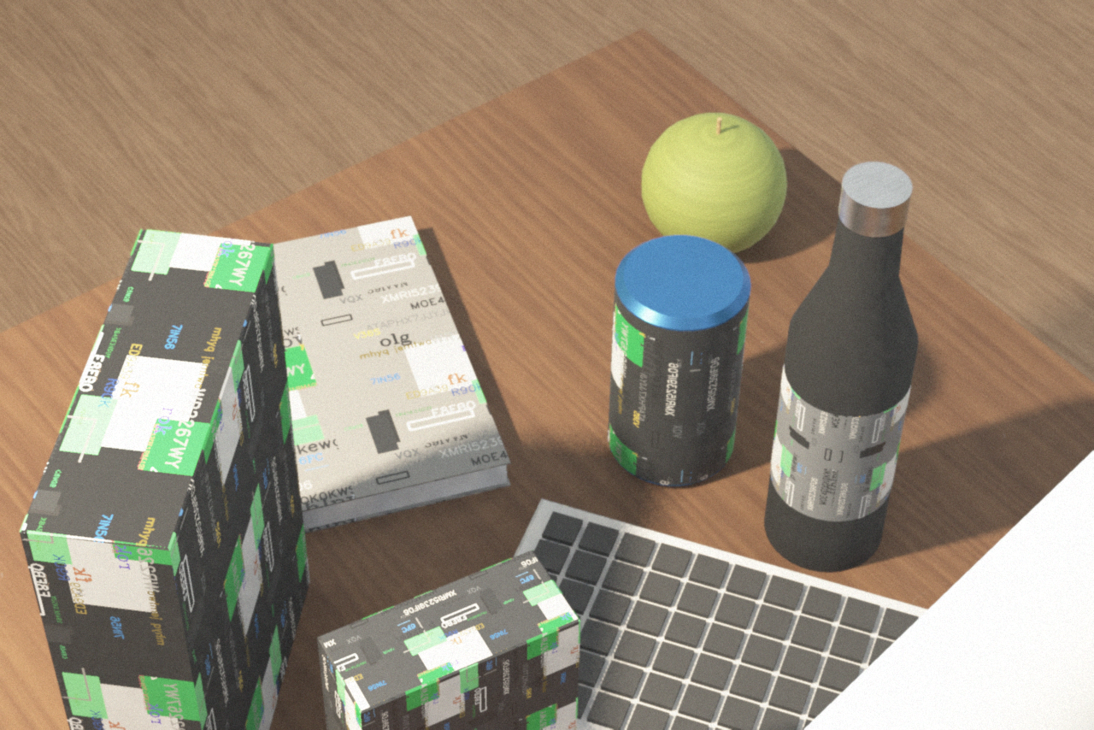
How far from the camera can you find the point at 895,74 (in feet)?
8.757

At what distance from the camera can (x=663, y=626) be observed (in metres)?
1.057

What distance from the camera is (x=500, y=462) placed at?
1122 millimetres

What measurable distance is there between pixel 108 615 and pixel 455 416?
1.080 ft

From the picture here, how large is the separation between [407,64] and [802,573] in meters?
1.685

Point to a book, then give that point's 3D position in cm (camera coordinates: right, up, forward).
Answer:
(379, 379), at (-8.8, -0.8, 116.1)

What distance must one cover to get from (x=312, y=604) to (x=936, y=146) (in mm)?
1645

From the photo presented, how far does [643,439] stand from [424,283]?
174 mm

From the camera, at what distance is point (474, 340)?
120.7 centimetres

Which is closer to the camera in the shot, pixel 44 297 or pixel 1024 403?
pixel 1024 403

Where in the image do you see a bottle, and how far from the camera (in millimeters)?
[845, 385], 1001 millimeters

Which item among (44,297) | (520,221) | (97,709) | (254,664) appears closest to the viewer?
(97,709)

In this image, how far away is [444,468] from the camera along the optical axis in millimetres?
1119

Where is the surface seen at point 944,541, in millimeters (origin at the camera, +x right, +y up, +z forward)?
(200, -89, 1113)

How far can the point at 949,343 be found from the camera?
1.210 meters

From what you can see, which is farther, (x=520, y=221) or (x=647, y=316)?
(x=520, y=221)

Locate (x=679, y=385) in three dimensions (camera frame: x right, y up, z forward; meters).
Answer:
(0.065, -0.010, 1.077)

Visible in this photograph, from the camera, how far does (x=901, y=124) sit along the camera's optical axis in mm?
2605

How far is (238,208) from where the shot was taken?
8.170ft
